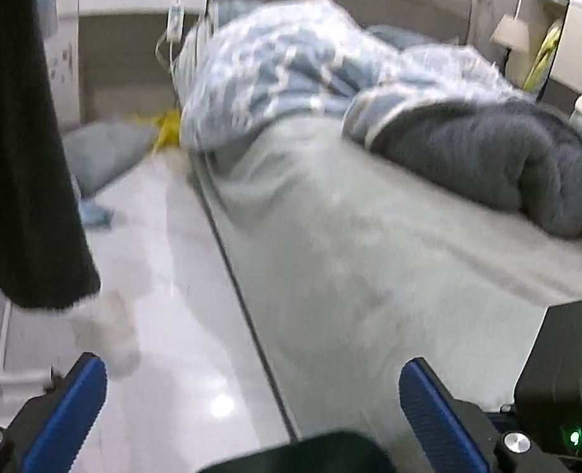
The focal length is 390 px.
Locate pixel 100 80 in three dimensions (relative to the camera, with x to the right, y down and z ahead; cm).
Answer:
(-82.3, -70.5, 146.2)

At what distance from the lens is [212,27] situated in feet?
3.82

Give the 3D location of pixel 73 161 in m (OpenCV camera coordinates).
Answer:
(-0.677, -0.245, 1.067)

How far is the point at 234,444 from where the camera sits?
591 mm

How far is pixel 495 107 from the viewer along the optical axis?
0.54 metres

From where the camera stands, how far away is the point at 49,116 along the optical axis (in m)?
0.31

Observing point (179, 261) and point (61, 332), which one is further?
point (179, 261)

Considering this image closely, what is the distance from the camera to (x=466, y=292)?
13.65 inches

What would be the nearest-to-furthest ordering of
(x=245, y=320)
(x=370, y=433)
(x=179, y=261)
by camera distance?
(x=370, y=433)
(x=245, y=320)
(x=179, y=261)

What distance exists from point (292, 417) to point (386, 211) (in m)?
0.34

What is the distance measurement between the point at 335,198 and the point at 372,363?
0.709ft

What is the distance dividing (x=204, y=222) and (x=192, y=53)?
0.61 meters

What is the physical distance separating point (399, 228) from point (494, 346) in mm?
170

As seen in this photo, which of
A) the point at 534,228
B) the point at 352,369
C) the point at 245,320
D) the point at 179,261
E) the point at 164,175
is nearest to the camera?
the point at 352,369

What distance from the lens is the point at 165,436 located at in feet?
1.88

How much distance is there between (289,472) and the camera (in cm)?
39.5

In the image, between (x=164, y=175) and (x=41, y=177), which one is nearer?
(x=41, y=177)

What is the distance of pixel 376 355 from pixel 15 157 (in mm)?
403

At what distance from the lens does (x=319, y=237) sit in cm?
50.0

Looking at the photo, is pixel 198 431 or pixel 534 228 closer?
pixel 534 228

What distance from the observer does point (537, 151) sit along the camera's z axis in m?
0.43

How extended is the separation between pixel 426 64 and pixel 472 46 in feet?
2.80

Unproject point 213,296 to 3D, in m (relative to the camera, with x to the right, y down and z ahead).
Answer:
(-0.175, 0.136, 0.860)
